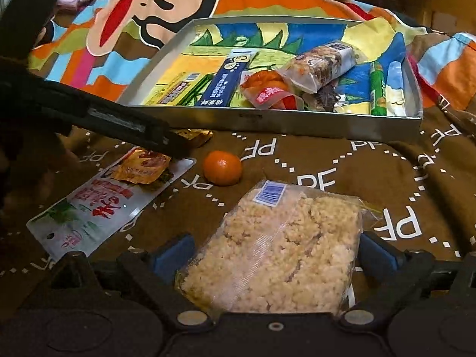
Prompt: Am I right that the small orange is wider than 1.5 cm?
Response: Yes

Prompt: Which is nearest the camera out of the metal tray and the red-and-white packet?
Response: The red-and-white packet

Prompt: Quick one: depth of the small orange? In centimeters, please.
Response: 23.1 cm

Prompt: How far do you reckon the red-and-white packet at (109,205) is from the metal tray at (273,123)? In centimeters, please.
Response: 17.0 cm

